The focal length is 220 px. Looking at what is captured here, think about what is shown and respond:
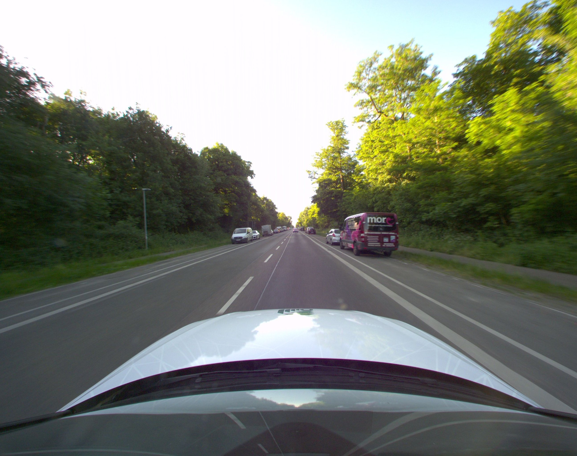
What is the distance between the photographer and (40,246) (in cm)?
1146

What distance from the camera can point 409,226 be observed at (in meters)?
19.1

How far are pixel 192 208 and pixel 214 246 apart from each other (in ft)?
31.0

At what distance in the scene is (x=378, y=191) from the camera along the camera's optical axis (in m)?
25.7

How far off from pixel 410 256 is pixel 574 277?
16.9 ft

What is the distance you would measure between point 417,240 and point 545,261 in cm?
852

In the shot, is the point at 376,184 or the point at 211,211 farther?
the point at 211,211

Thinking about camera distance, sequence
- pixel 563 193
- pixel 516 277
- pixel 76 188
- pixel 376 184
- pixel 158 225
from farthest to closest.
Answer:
pixel 376 184, pixel 158 225, pixel 76 188, pixel 563 193, pixel 516 277

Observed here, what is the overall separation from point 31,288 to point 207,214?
24.1 meters

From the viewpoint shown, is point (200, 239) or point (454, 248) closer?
point (454, 248)

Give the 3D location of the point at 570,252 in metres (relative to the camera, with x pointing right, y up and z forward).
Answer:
(9.25, -0.84, 7.18)

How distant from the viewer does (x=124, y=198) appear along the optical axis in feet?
63.3

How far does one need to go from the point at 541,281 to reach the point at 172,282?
1045cm

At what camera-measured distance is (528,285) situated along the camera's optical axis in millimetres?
5575

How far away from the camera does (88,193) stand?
12.5 m

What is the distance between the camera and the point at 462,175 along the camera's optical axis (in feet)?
38.7

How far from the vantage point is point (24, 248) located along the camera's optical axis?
10535 millimetres

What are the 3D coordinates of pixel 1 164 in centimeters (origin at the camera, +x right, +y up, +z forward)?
(-1227, 258, 908)

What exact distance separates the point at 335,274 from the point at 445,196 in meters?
10.3

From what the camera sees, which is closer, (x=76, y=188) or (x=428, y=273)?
(x=428, y=273)

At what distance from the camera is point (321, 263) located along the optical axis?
30.5 ft

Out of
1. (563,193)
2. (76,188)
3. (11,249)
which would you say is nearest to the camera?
(563,193)

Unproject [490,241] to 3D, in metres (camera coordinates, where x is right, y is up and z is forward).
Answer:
(10.01, -0.74, 10.88)
